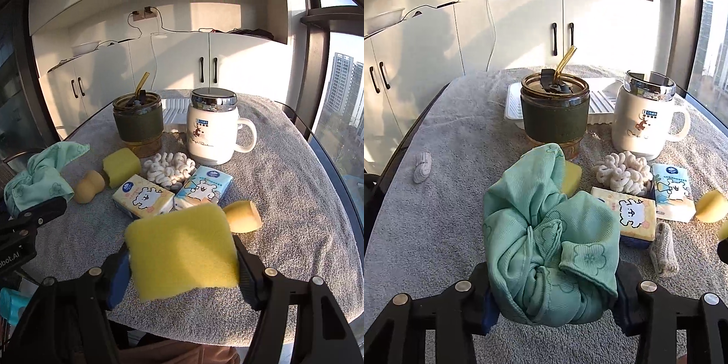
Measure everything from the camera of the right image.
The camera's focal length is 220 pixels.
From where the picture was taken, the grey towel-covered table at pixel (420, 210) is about 262 mm away.
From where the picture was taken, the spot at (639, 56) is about 743 mm away.
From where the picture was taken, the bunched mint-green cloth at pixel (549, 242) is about 90 mm away.
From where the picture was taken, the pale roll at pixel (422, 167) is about 292 mm away.
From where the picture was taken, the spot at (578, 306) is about 74 mm away.
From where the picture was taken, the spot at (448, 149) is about 357 mm away.
